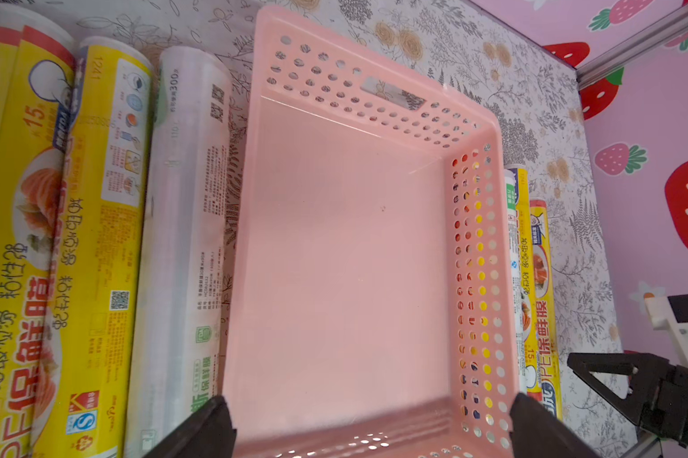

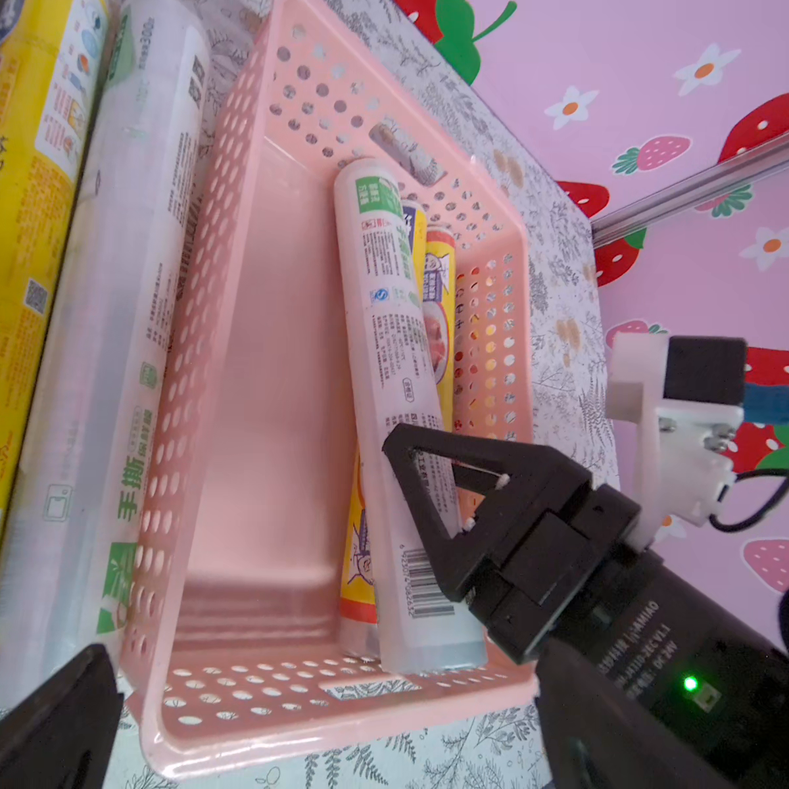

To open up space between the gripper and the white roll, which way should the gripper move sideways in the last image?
right

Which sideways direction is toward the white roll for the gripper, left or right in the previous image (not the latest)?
left

